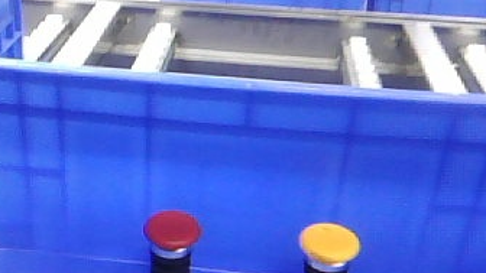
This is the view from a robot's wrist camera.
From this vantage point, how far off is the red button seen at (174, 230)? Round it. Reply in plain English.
The red button seen at (174, 230) is at a depth of 0.47 m.
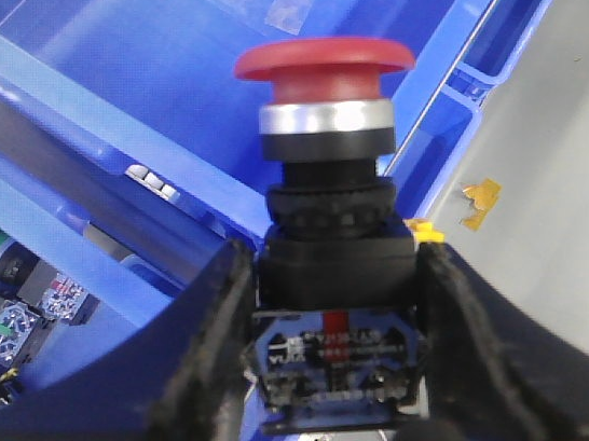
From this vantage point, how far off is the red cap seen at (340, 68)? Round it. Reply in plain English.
The red cap seen at (340, 68) is at a depth of 0.11 m.
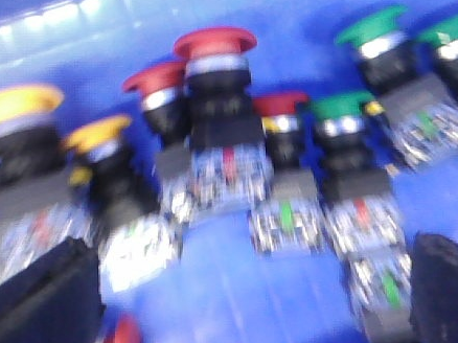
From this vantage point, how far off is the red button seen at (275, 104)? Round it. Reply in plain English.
The red button seen at (275, 104) is at a depth of 0.24 m.
